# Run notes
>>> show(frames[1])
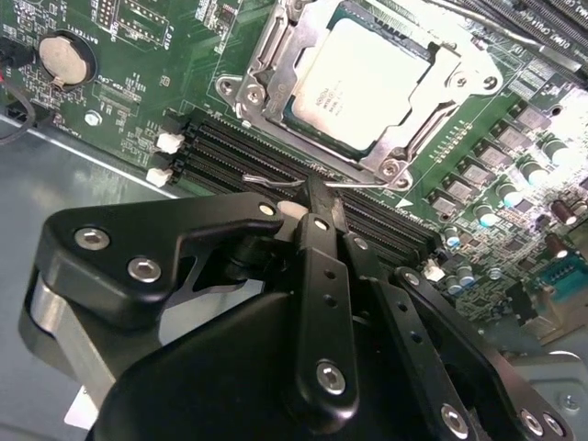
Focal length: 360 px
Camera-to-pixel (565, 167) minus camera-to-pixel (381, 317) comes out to eight centimetres.
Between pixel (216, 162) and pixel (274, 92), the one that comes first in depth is pixel (274, 92).
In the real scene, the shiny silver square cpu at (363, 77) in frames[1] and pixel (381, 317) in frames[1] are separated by ten centimetres, point to point.
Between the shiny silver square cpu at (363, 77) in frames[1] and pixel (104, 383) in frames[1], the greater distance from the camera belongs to the shiny silver square cpu at (363, 77) in frames[1].
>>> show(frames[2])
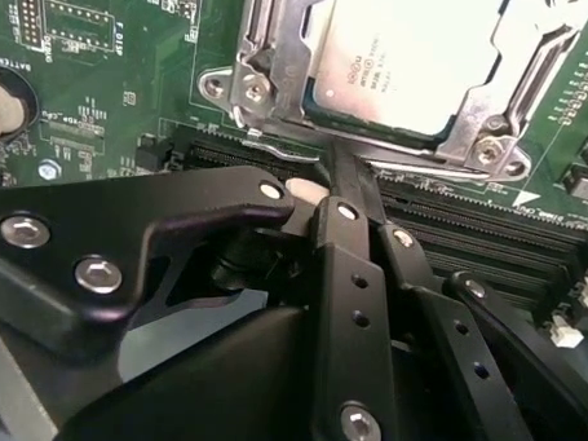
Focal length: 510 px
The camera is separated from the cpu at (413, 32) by thirteen centimetres.
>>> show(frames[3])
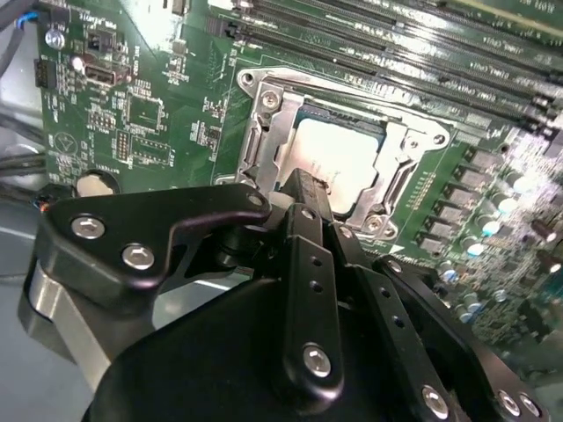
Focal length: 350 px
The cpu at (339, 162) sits seventeen centimetres from the camera.
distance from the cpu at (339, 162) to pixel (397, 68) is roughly five centimetres
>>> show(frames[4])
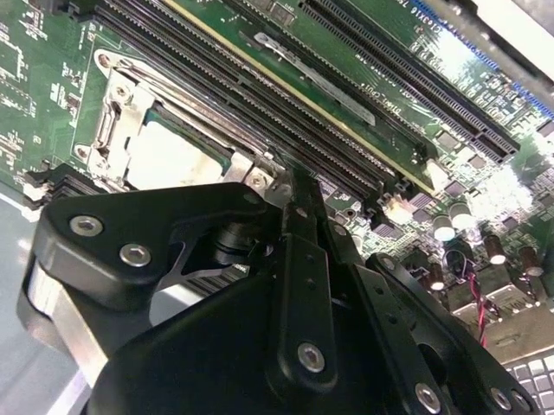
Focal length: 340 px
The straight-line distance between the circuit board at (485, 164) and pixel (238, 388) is thirteen centimetres.
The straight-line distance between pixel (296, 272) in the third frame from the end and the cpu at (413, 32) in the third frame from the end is seven centimetres.
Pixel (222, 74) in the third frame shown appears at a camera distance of sixteen centimetres.
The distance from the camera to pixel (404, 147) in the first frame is sixteen centimetres.
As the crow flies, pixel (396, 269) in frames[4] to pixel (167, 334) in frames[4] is eight centimetres.
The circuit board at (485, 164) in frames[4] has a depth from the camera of thirteen centimetres.
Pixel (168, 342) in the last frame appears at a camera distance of six centimetres.
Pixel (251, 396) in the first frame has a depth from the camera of six centimetres.
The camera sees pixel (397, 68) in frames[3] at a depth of fifteen centimetres.
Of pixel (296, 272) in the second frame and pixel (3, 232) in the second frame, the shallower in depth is pixel (3, 232) in the second frame.
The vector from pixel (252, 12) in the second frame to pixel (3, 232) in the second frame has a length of nine centimetres.
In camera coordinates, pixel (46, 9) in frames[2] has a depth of fourteen centimetres.
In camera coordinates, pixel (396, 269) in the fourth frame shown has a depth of twelve centimetres.
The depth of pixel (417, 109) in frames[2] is fourteen centimetres.
